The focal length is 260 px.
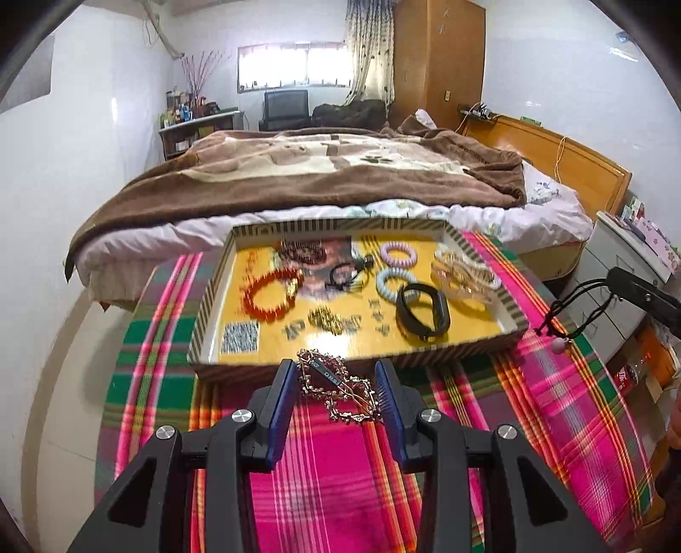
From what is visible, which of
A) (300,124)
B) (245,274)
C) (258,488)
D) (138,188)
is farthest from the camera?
(300,124)

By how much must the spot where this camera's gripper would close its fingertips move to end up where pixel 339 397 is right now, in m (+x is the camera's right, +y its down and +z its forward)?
(0.001, 0.013, -0.012)

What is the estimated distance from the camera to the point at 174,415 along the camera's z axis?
0.574ft

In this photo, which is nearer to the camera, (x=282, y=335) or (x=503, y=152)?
(x=282, y=335)

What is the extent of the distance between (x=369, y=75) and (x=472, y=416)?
2845 millimetres

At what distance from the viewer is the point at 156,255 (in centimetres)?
47.2

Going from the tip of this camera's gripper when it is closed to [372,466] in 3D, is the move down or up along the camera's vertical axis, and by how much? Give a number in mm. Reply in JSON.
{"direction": "down", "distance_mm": 87}

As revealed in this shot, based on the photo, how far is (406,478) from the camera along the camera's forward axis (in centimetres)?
15.2

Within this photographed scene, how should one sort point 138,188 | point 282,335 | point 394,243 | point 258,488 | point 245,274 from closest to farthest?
1. point 258,488
2. point 282,335
3. point 245,274
4. point 394,243
5. point 138,188

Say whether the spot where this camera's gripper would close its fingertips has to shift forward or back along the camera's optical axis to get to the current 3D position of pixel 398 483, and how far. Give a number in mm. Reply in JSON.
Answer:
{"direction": "forward", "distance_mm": 18}

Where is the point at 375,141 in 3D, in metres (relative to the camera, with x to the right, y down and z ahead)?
(0.223, -0.927, 1.346)

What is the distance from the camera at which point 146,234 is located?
457 millimetres

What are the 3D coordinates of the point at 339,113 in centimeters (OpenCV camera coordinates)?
(2.0, -162.3, 189.3)

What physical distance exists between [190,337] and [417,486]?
24.8 centimetres

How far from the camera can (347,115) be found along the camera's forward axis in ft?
6.286

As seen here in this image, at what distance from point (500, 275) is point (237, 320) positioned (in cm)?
35.8

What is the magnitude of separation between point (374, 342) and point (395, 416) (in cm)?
16.1

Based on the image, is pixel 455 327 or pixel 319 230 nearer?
pixel 455 327

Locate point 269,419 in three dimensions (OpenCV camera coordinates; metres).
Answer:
(-0.022, 0.040, 0.078)

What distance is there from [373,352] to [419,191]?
0.659 m

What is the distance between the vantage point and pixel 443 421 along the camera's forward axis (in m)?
0.073

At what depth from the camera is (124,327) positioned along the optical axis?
33.79 inches

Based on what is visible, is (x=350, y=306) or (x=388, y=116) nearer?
(x=350, y=306)

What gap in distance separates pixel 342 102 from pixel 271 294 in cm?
264.1

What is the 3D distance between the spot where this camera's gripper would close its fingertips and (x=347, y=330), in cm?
11.9

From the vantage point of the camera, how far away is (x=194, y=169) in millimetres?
651

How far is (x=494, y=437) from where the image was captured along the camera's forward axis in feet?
0.204
